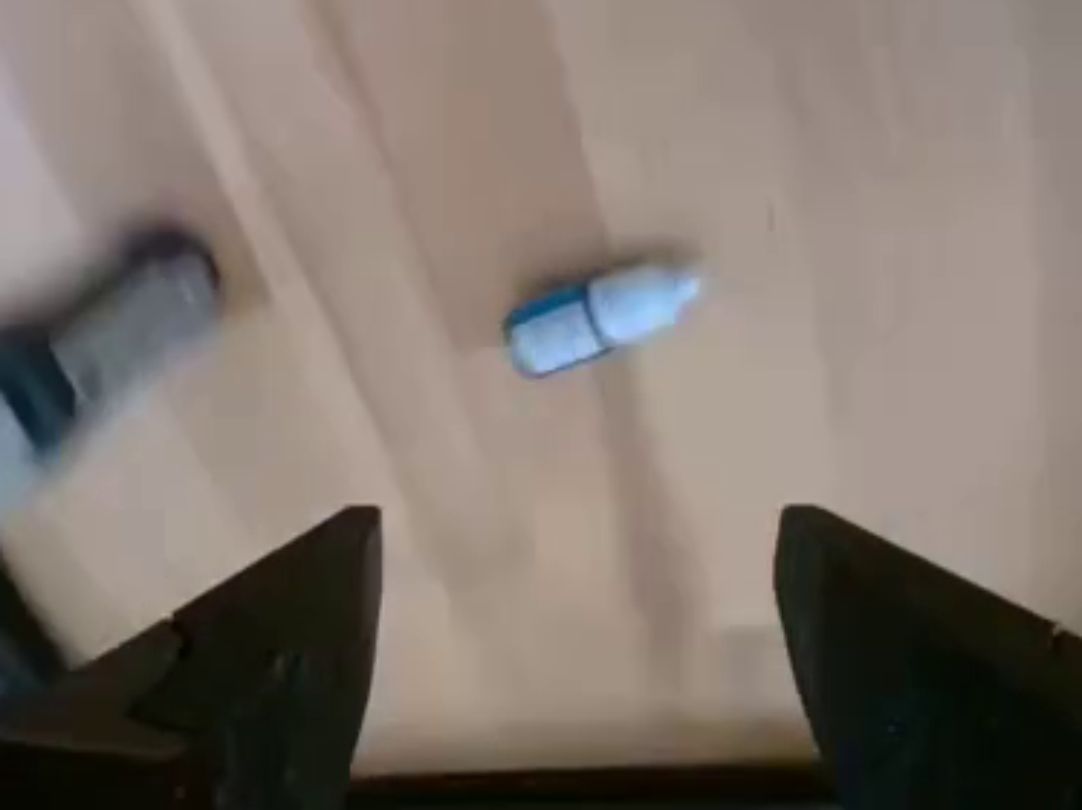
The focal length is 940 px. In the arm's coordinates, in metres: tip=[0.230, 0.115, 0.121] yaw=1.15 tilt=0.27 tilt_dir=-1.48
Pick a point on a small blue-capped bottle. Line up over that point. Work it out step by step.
Small blue-capped bottle: at (603, 316)
Where the gripper would land: (672, 222)
Gap right in the picture ≈ -0.014 m
Gap up in the picture ≈ -0.020 m
Picture right, in the arm's axes = (cos(yaw), sin(yaw)) = (cos(1.15), sin(1.15)) = (0.408, 0.913)
Picture up, in the arm's axes = (-sin(yaw), cos(yaw)) = (-0.913, 0.408)
Move = gap right × picture right + gap up × picture up = -0.014 × (0.408, 0.913) + (-0.020) × (-0.913, 0.408) = (0.013, -0.021) m
New position = tip + move = (0.230, 0.115) + (0.013, -0.021) = (0.243, 0.094) m
Length of the move = √(0.013² + (-0.021)²) = 0.025 m
Lined up before the move (within 0.02 m)? 0.025 ≥ 0.02, so no
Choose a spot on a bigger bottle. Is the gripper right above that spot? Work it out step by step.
Bigger bottle: at (41, 389)
Where the gripper would land: (672, 222)
Gap right in the picture ≈ -0.122 m
Gap up in the picture ≈ -0.021 m
Picture right, in the arm's axes = (cos(yaw), sin(yaw)) = (cos(1.15), sin(1.15)) = (0.408, 0.913)
Picture up, in the arm's axes = (-sin(yaw), cos(yaw)) = (-0.913, 0.408)
Move = gap right × picture right + gap up × picture up = -0.122 × (0.408, 0.913) + (-0.021) × (-0.913, 0.408) = (-0.031, -0.120) m
New position = tip + move = (0.230, 0.115) + (-0.031, -0.120) = (0.199, -0.005) m
Length of the move = √((-0.031)² + (-0.120)²) = 0.124 m
Lined up (within 0.02 m)? 0.124 ≥ 0.02, so no
